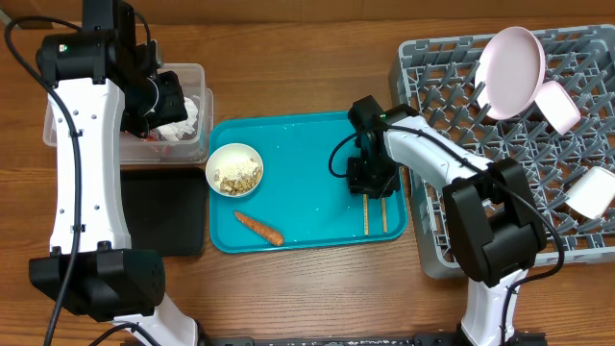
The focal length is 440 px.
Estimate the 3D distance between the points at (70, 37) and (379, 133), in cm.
42.6
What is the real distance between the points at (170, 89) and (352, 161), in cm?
37.0
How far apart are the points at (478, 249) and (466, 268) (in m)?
0.052
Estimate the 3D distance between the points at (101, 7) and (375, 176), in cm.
50.4
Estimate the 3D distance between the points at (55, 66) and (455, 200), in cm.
45.0
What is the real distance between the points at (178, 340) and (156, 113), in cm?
32.4
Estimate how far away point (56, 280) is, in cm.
41.2
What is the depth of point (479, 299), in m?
0.595
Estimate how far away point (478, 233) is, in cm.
49.5
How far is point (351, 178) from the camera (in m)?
0.831
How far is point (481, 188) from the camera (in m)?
0.528
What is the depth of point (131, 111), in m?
0.589
